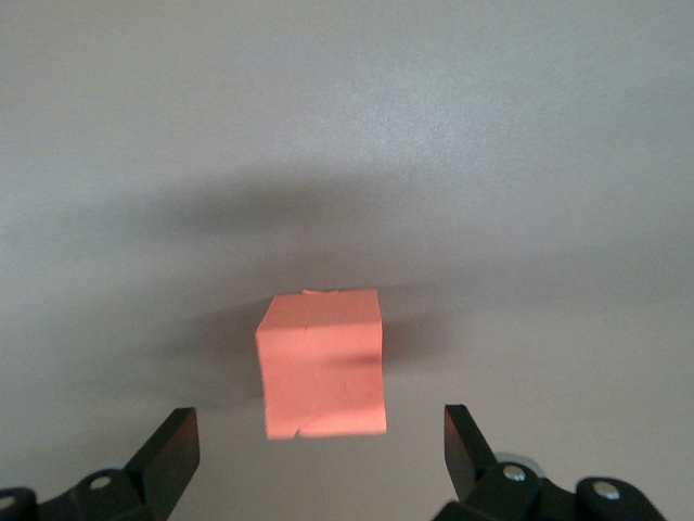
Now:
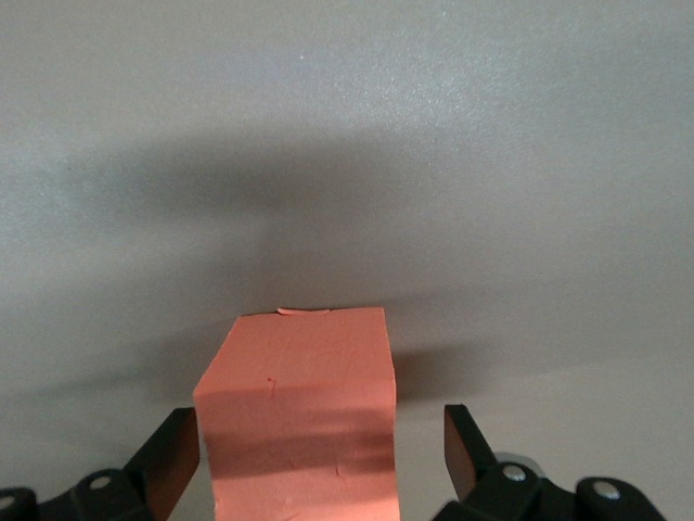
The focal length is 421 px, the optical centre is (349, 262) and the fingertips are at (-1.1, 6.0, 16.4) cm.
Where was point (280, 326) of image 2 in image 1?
[305, 299]
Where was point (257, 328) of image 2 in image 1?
[290, 301]
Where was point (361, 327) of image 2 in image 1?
[361, 299]
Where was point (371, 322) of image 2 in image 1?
[368, 297]
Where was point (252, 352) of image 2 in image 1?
[287, 313]
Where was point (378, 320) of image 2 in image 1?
[373, 296]
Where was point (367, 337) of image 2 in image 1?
[365, 304]
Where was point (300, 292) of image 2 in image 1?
[318, 279]
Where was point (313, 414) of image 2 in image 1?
[330, 345]
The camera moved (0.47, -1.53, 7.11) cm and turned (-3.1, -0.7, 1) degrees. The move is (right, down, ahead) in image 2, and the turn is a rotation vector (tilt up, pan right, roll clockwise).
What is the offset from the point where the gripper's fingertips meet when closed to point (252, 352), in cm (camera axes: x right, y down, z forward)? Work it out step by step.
Match in image 1: (287, 313)
Lens distortion: small
Without the rotation = (287, 313) rotated by (3.1, 0.7, -1) degrees = (293, 291)
Shift in y = 291 - 352 = -61 px
Pixels from centre = 291 - 262 = 29 px
Depth = (focal length × move down - pixels from centre × move ahead) / shift = (421 × (-1.53) - 29 × 7.11) / (-61) = (-644.13 - 206.19) / (-61) = -850.32 / (-61) = 13.9 cm
Right of the camera = (x - centre x) × depth / focal length = (252 - 349) × 13.9 / 421 = -3.2 cm
Down from the camera = (y - centre y) × depth / focal length = (352 - 262) × 13.9 / 421 = 3.0 cm
Offset = (right, down, depth) - fingertips = (-3.2, 3.0, 13.9) - (-1.1, 6.0, 16.4) = (-2.1, -3.0, -2.5) cm
Between the fingers? no
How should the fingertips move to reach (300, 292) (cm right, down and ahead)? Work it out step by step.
Match in image 1: (318, 279)
Lens distortion: small
Without the rotation = (318, 279) rotated by (3.1, 0.7, -1) degrees = (323, 257)
Shift in y = 257 - 292 = -35 px
Pixels from centre = 257 - 262 = -5 px
Depth = (focal length × move down - pixels from centre × move ahead) / shift = (421 × (-1.53) - (-5) × 7.11) / (-35) = (-644.13 - (-35.55)) / (-35) = -608.58 / (-35) = 17.4 cm
Right of the camera = (x - centre x) × depth / focal length = (300 - 349) × 17.4 / 421 = -2.0 cm
Down from the camera = (y - centre y) × depth / focal length = (292 - 262) × 17.4 / 421 = 1.2 cm
Offset = (right, down, depth) - fingertips = (-2.0, 1.2, 17.4) - (-1.1, 6.0, 16.4) = (-0.9, -4.8, 1.0) cm
Between the fingers? no
